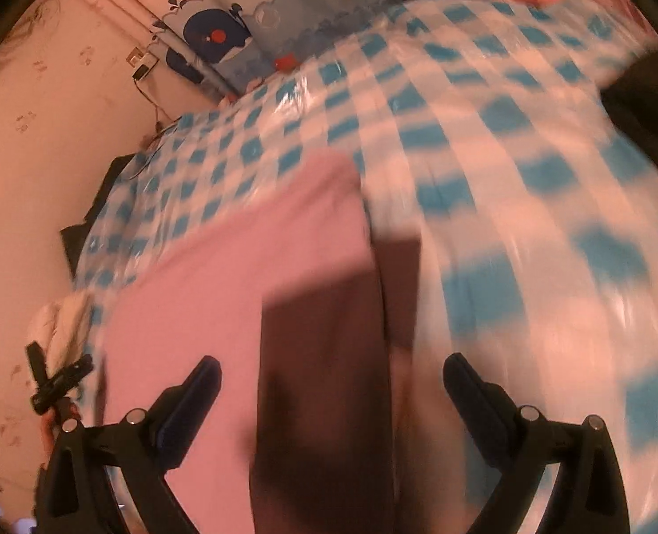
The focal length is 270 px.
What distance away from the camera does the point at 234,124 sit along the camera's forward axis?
63.0cm

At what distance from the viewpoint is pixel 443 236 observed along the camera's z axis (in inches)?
8.22

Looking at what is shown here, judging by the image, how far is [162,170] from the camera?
0.693 metres

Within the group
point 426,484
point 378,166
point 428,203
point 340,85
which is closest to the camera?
point 426,484

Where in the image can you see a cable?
(141, 67)

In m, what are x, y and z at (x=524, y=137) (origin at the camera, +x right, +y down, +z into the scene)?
(0.203, -0.139, 0.208)

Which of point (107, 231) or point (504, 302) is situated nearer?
point (504, 302)

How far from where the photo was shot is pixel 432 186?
0.243 m

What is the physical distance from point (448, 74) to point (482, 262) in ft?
1.058

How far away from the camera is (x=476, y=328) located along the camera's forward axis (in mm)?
158

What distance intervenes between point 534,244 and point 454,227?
0.227 feet

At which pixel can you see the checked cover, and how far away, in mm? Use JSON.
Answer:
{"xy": [509, 162], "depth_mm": 207}

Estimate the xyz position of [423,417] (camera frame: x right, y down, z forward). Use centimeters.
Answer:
(6.1, 9.6, 14.9)

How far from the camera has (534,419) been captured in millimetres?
57

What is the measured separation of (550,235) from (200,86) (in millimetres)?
1147

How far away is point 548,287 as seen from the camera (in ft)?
0.459

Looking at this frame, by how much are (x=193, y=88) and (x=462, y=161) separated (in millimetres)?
1119

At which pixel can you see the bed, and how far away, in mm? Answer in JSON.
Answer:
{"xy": [464, 136], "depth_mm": 254}

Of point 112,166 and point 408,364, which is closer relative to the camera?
point 408,364

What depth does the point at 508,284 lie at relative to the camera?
15.8cm
